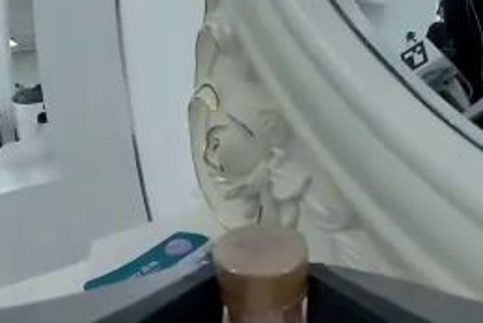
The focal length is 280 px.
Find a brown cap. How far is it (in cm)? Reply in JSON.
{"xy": [262, 262], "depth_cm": 7.7}
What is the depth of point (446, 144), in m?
0.101
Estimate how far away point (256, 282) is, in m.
0.073
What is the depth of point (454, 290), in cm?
8.9
